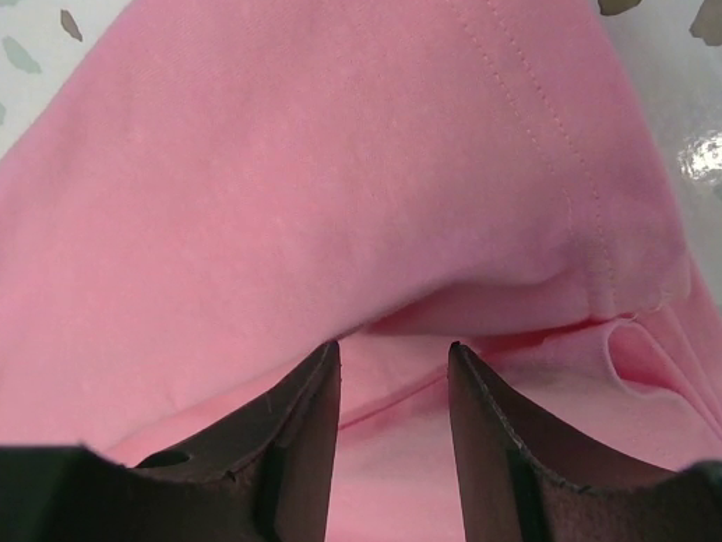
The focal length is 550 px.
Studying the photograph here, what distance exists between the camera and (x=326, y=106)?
139 mm

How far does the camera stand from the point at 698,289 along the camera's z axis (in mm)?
125

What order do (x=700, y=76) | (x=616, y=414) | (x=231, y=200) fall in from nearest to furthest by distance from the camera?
1. (x=700, y=76)
2. (x=616, y=414)
3. (x=231, y=200)

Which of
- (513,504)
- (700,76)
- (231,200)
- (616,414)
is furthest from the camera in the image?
(231,200)

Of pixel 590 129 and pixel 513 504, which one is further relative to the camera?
pixel 590 129

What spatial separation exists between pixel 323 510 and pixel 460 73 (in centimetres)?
10.0

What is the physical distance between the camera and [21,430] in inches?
9.57

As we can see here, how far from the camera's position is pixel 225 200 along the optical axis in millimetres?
162

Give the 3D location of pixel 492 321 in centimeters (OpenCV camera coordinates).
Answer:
(3.5, 1.4, 14.4)

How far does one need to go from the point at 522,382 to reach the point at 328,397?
58 mm

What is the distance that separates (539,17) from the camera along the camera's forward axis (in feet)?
0.369

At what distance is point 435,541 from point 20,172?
191 millimetres

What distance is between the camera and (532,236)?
129mm

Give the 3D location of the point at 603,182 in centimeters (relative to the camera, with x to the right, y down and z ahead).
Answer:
(5.4, -2.0, 12.0)

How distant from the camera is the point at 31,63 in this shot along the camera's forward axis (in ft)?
0.568

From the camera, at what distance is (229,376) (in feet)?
0.613

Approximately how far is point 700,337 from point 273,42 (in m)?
0.128

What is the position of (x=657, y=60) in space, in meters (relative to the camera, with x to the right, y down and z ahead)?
(0.061, -0.043, 0.110)

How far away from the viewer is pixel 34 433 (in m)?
0.241

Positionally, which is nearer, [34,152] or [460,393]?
[460,393]

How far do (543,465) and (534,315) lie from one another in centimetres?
7.6

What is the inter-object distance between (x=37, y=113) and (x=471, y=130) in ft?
0.458

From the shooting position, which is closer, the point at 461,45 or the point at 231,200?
the point at 461,45
